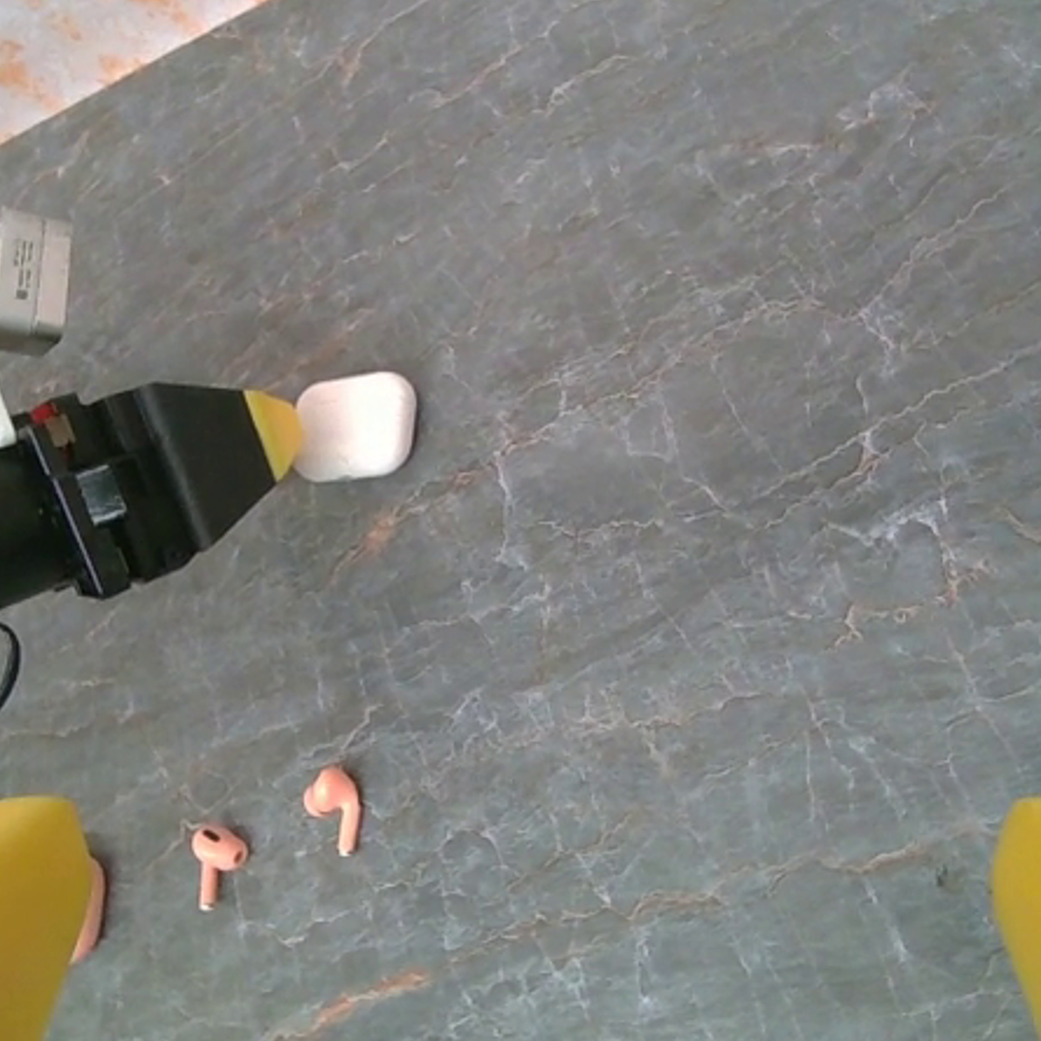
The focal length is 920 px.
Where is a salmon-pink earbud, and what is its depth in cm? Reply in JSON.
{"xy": [331, 794], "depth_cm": 34.5}
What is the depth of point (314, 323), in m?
0.438
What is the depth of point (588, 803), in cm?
30.7
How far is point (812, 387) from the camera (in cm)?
31.0
